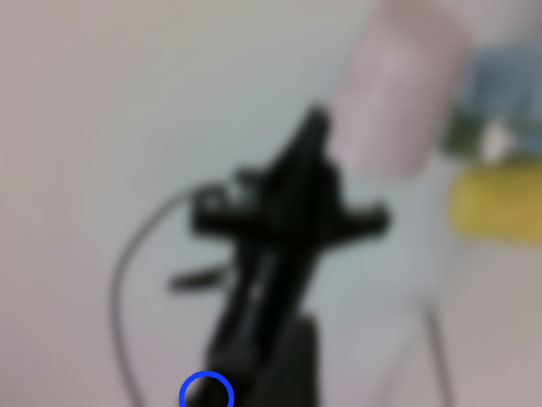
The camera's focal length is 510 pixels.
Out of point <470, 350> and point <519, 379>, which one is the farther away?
Point <470, 350> is further away.
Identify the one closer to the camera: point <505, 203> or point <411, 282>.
Closer: point <505, 203>
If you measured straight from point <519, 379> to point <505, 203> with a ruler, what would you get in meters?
Close to 0.26 m.
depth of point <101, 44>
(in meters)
That's 0.57 m.
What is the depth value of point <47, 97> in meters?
0.61 m or so.
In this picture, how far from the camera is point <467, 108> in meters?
It's 0.40 m away.
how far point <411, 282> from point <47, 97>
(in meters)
About 0.58 m.
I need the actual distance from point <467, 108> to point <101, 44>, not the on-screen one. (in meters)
Roughly 0.40 m.
